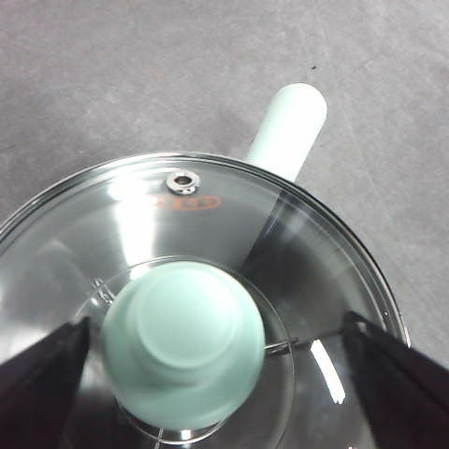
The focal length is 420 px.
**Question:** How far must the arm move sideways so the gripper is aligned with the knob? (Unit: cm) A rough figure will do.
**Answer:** That's 1 centimetre to the left.

